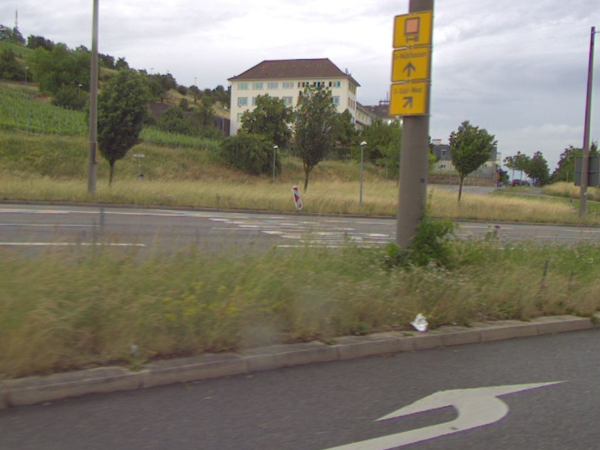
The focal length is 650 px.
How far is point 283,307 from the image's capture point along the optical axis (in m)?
6.80

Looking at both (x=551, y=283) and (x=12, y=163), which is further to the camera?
(x=12, y=163)

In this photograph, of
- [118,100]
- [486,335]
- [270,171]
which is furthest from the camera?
[270,171]

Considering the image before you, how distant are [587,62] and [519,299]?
3889 cm

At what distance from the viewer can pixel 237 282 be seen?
7355mm

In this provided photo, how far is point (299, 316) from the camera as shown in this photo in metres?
6.33

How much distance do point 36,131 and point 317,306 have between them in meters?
66.4

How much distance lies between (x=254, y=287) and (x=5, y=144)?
2109 inches

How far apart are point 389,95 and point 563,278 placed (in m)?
3.29

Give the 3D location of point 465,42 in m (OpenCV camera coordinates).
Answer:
(2.16, -2.33, 9.00)

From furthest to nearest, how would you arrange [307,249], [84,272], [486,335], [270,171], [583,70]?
[270,171] → [583,70] → [307,249] → [486,335] → [84,272]

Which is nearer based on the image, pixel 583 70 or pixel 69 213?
pixel 69 213

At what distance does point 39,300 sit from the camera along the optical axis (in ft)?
18.2

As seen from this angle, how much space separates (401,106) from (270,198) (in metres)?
22.4

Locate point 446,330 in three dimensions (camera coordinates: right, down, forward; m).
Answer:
(1.48, 1.04, 7.15)

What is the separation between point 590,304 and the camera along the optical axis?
353 inches

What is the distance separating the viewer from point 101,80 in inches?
1427

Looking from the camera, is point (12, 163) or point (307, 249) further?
point (12, 163)

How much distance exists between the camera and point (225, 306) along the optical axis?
18.6ft

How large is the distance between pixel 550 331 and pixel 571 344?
84cm

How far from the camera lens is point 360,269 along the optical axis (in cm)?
866

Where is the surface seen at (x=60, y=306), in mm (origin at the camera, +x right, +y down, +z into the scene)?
(-2235, 733, 5894)

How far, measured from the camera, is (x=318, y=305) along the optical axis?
677 cm
